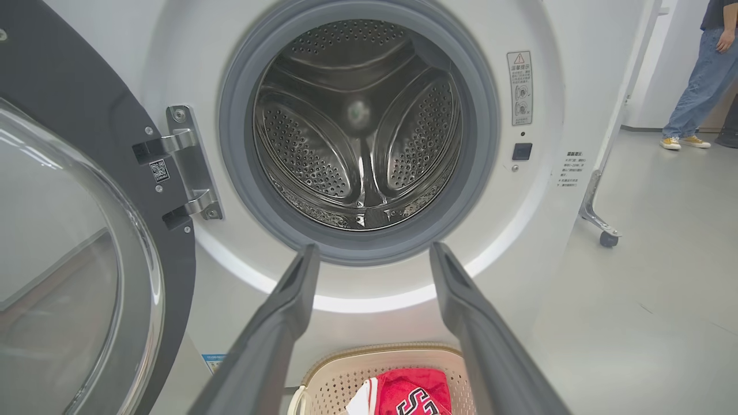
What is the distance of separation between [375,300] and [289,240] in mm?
155

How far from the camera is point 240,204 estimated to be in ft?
1.175

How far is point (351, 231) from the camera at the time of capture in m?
0.394

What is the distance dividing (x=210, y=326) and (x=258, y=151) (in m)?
0.291

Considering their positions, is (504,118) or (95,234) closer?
(95,234)

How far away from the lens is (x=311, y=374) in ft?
1.496

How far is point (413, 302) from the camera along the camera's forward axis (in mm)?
425

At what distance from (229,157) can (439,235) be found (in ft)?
0.921

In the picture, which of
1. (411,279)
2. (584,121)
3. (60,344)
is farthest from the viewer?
(411,279)

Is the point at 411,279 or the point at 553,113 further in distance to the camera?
the point at 411,279

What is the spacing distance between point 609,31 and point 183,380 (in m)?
0.753

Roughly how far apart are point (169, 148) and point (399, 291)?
0.343 meters

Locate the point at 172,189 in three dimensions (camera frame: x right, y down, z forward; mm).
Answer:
(-207, -35, 289)

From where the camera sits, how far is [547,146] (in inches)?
12.71

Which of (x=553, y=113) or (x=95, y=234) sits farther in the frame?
(x=553, y=113)

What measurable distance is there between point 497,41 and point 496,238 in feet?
0.770

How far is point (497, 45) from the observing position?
276 mm

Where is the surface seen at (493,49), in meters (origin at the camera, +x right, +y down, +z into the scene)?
(0.126, -0.176, 0.278)

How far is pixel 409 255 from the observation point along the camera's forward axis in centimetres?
40.1

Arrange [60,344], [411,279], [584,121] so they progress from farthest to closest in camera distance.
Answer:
[411,279]
[584,121]
[60,344]

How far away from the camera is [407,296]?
423 millimetres

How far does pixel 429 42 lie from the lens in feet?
1.000

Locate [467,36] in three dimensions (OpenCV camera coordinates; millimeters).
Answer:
(99, -188, 276)
